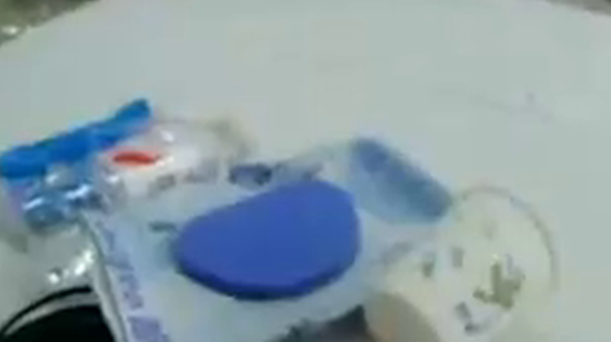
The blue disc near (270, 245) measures 9.9 cm across.
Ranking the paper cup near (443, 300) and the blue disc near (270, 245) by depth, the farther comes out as the blue disc.
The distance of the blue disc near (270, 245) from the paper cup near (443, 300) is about 10.1 cm.
